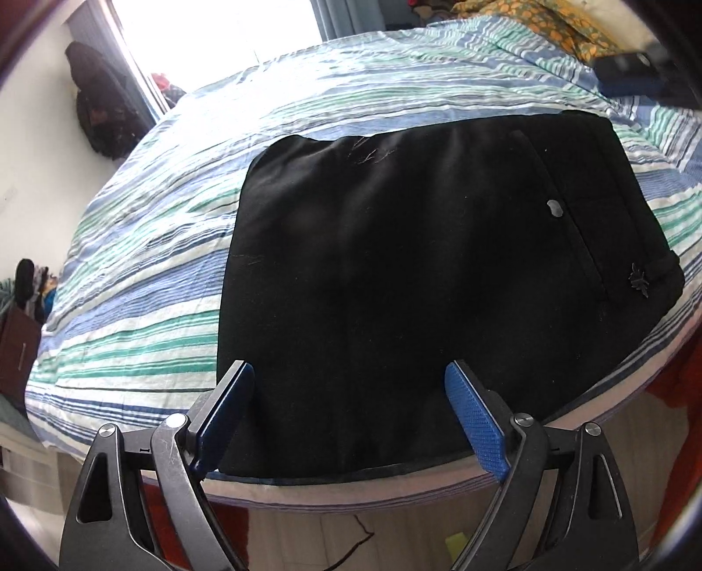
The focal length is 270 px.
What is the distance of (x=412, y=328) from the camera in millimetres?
128

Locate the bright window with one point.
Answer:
[210,31]

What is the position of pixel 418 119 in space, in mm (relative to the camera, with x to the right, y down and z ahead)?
(109, -255, 343)

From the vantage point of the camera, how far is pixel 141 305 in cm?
23.7

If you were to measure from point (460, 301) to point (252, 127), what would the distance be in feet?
1.766

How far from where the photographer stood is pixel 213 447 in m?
0.068

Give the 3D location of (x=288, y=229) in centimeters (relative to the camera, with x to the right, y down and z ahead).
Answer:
(-3.6, -3.8, 16.7)

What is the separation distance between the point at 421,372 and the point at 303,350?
5.8cm

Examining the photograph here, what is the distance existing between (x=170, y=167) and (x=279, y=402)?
60.3 cm

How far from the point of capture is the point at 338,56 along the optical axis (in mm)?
872

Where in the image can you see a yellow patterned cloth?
(539, 22)

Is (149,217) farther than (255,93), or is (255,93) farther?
(255,93)

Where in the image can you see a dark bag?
[102,110]

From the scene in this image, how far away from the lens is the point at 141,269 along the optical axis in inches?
10.94

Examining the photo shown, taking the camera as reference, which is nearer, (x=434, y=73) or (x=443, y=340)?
(x=443, y=340)

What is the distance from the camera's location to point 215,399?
0.266 feet

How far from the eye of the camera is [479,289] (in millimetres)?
128

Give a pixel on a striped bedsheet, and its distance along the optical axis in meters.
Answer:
(306,114), 0.431 meters

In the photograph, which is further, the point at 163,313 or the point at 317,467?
the point at 163,313

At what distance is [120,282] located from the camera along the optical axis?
280 millimetres

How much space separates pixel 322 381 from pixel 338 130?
14.44 inches
